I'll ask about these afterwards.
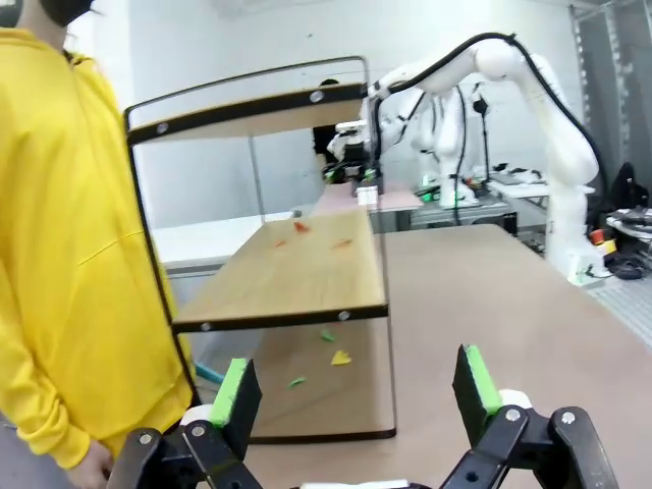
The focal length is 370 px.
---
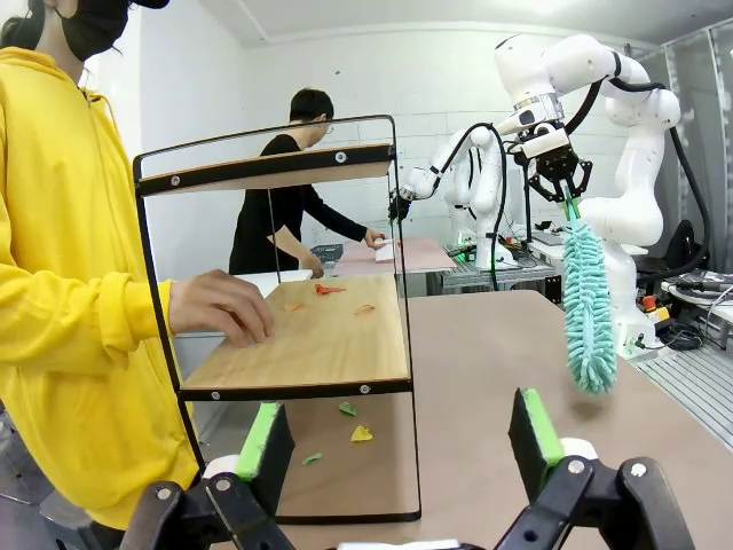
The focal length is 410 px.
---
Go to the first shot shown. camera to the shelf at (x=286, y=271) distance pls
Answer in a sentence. From the lens, the shelf at (x=286, y=271) is about 0.41 m away.
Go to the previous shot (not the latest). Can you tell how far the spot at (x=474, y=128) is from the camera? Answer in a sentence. The scene depth at the spot at (x=474, y=128) is 2.75 m.
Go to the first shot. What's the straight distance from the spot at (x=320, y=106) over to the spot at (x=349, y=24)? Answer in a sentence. The distance of the spot at (x=320, y=106) from the spot at (x=349, y=24) is about 3.56 m.
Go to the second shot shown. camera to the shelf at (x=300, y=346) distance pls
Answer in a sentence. The camera is separated from the shelf at (x=300, y=346) by 0.40 m.
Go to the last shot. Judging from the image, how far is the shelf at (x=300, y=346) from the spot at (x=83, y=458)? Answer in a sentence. Between the shelf at (x=300, y=346) and the spot at (x=83, y=458), the distance is 0.33 m.
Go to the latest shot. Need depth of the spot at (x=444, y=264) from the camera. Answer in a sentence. The spot at (x=444, y=264) has a depth from the camera of 2.00 m.
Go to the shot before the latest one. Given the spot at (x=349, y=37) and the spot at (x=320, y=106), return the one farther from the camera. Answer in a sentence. For the spot at (x=349, y=37) versus the spot at (x=320, y=106), the deeper object is the spot at (x=349, y=37).
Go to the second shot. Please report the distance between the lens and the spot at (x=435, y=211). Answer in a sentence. In camera coordinates, the spot at (x=435, y=211) has a depth of 3.50 m.
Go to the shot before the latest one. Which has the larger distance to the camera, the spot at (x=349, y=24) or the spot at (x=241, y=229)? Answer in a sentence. For the spot at (x=349, y=24) versus the spot at (x=241, y=229), the deeper object is the spot at (x=349, y=24).
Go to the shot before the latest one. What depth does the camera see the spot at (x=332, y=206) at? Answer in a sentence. Along the camera's viewing axis, the spot at (x=332, y=206) is 2.05 m out.
